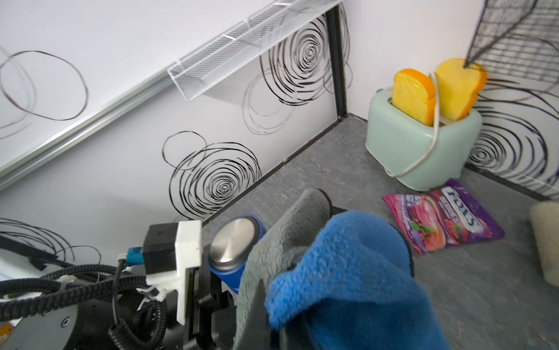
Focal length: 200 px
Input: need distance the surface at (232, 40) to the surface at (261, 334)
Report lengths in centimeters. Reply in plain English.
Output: I'd say 52.8 cm.
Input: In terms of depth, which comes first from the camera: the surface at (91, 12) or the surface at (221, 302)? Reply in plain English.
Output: I'd say the surface at (221, 302).
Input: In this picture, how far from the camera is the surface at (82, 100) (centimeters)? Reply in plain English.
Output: Maybe 41.0 cm.
